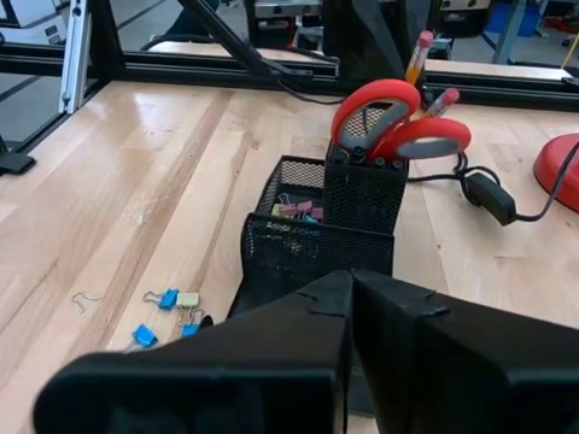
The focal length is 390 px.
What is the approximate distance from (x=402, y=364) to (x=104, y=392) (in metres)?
0.048

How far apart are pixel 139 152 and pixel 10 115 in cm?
227.0

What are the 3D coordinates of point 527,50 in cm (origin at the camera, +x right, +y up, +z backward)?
(181.0, 127.1, -284.2)

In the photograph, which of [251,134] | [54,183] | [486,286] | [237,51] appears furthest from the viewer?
[237,51]

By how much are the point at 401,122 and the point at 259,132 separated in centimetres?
28.0

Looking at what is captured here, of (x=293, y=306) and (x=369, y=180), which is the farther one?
(x=369, y=180)

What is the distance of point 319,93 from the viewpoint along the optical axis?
55.2 centimetres

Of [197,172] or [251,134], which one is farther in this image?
[251,134]

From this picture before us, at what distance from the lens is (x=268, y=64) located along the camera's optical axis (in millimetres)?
550

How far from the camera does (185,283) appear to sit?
29.5 centimetres

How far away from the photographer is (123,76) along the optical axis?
1.891ft

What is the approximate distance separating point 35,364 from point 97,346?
0.114 feet

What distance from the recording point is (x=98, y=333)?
263 millimetres

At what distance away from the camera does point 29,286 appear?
0.292 m

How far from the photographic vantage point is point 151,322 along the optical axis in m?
0.269

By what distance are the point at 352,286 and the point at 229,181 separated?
1.047 feet

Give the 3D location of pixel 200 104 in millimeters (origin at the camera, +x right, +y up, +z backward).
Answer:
(-118, 150, -526)

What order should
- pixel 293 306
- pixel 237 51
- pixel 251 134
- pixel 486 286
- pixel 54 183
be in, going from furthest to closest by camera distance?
pixel 237 51
pixel 251 134
pixel 54 183
pixel 486 286
pixel 293 306

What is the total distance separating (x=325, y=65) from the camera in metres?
0.585

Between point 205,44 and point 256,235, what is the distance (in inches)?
20.16

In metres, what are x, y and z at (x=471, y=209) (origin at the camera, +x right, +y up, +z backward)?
(0.175, 0.008, -0.365)

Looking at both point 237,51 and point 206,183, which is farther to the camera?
point 237,51

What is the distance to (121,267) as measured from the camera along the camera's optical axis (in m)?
0.307
